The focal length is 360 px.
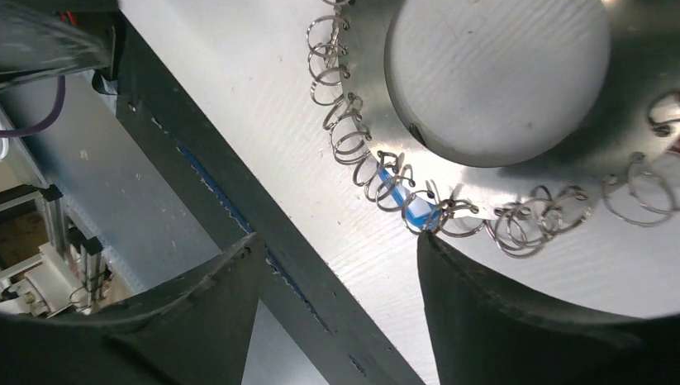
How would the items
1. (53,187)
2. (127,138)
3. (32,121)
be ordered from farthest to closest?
(53,187) > (32,121) > (127,138)

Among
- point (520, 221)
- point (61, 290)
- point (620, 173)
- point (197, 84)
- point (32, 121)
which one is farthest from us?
point (61, 290)

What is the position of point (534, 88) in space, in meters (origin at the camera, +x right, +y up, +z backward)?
(0.077, 0.041, -0.140)

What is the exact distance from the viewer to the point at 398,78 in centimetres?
17.1

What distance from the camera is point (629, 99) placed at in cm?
12.5

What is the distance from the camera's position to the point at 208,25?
23.1 centimetres

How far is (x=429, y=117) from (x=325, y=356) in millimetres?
262

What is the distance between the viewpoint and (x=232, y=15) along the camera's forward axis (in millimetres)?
216

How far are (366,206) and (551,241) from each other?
0.330 ft

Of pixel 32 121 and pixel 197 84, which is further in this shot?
pixel 32 121

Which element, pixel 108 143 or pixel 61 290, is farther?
pixel 61 290

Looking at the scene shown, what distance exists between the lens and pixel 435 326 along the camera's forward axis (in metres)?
0.12

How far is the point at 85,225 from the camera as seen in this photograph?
2.141ft

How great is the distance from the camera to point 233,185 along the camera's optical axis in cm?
30.3

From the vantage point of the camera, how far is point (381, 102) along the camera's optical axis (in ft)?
0.59

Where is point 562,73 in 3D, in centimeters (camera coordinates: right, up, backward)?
(8.4, 4.5, -13.3)

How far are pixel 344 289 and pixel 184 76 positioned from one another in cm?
20.3

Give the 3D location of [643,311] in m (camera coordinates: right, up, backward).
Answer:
(0.132, -0.052, -0.153)

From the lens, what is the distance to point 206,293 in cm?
8.7

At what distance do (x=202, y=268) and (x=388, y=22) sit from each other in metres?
0.13

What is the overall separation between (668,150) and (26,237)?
3.08m

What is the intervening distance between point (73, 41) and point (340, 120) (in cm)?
12.2

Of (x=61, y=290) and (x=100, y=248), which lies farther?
(x=61, y=290)
